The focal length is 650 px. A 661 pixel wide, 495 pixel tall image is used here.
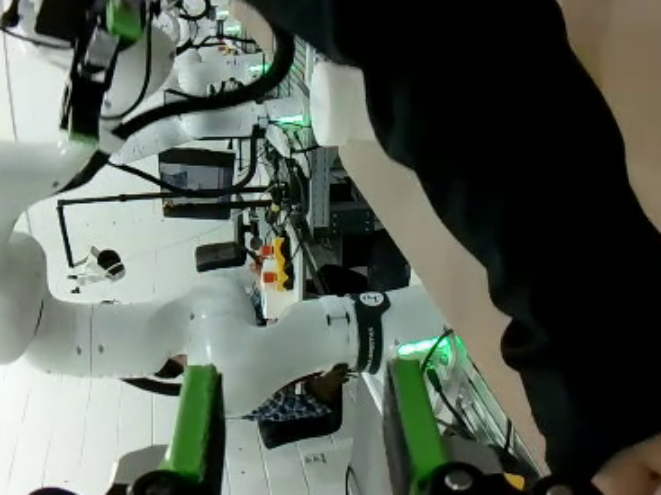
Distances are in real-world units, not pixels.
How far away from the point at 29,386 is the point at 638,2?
3.61 metres

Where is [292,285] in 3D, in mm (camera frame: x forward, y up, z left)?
(2188, -127, 126)

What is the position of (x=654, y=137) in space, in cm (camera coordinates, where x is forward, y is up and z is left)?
(33.9, 6.1, -18.6)

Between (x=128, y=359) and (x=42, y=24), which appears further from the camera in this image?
(x=128, y=359)

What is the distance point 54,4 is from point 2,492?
2.88 metres

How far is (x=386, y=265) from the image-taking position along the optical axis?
8.217 feet

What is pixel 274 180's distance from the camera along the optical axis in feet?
8.22

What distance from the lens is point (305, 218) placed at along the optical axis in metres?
2.17

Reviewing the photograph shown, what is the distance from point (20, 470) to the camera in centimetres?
278.4

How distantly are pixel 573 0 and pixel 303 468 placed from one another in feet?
9.33

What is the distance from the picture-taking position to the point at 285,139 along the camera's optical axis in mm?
2028

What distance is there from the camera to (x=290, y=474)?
292.0 cm

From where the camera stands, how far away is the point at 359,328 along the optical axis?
0.94 metres

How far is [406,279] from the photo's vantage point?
2510 millimetres

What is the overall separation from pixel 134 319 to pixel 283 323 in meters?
0.22

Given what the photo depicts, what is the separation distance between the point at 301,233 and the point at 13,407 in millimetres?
2081

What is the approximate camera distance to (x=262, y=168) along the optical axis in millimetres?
2638

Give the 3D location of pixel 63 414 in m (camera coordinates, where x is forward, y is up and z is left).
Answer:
(3.148, -0.888, 1.382)

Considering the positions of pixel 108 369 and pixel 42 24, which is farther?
pixel 108 369

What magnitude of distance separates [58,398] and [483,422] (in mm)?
2940
